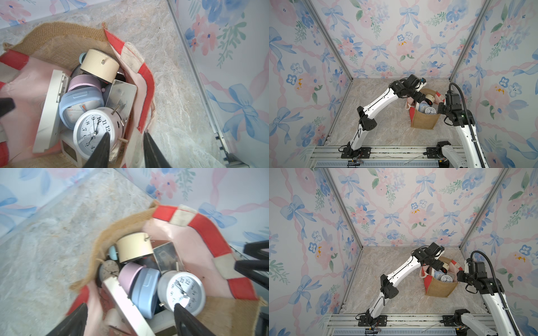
Input: State the lateral offset of the white round alarm clock @ column 182, row 291 with respect to the gripper tips. Give it in mm. Count right as positive.
Output: +102
Input: Distance from the jaw tips to the white round alarm clock @ column 182, row 291 along the approach axis? Give it in mm.
Output: 78
